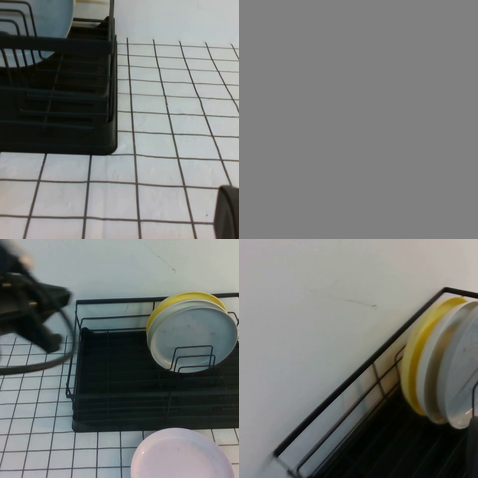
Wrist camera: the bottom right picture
[request] What's the camera depth reading for pixel x=434, y=367? Tell me briefly.
[reply] It's about 16.6 in away.
[request] State how much farther from the camera pixel x=460, y=318 is than pixel x=472, y=429. Tell me briefly.
[reply] Something like 12.8 in.
[request] Could you estimate how far pixel x=474, y=426 is from the camera? Tell me briefly.
[reply] About 4.2 in from the camera.
